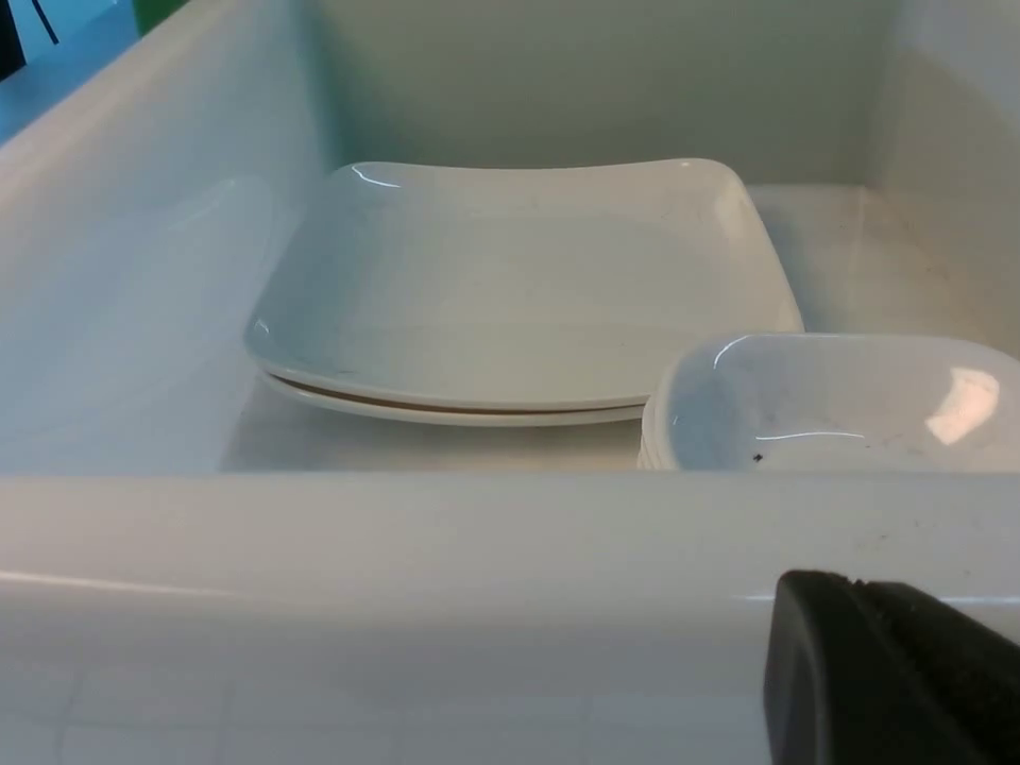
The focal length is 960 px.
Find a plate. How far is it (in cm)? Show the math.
Location: (478, 288)
Edges: (265, 289), (788, 283)
Size in pixels = √((788 - 265)² + (289 - 283)²) = 523 px
Physical size ≈ 24.1 cm
Distance from the camera = focal length · physical size / size in pixels = 960 · 24.1 / 523 = 44.2 cm
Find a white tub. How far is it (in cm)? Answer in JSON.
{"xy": [148, 612], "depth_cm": 12.3}
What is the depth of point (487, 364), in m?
0.420
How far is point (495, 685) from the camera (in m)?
0.124
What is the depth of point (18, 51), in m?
1.040
